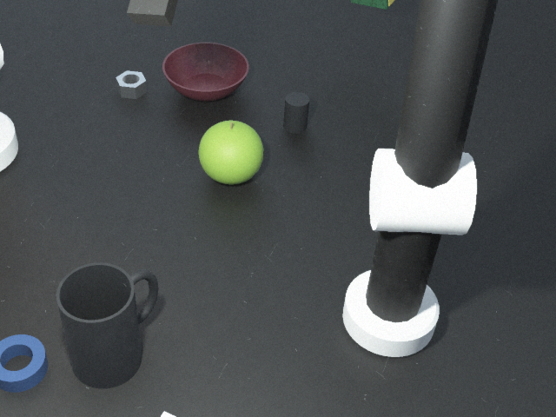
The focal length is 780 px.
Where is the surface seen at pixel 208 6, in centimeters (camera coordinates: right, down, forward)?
(-11.7, -33.8, 130.2)

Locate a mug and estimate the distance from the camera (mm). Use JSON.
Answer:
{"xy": [109, 338], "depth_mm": 717}

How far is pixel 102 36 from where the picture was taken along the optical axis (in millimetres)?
1221

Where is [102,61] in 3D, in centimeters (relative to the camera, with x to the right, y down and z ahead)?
(-26.5, -22.3, 117.4)

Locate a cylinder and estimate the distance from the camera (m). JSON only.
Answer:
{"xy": [295, 112], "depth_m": 1.049}

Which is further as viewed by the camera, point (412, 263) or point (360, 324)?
point (360, 324)

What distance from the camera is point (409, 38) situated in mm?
1261

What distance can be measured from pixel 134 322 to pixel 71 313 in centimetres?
7.1

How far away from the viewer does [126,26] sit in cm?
124.6

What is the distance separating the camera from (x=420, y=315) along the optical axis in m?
0.815

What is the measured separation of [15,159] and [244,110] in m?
0.320

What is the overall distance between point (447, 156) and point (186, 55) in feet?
1.923

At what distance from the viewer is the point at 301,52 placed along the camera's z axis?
121.7 centimetres

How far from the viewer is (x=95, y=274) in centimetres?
75.2

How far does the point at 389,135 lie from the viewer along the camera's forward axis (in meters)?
1.081

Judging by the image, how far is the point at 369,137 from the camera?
3.529ft

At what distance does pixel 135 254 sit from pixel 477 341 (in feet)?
1.281
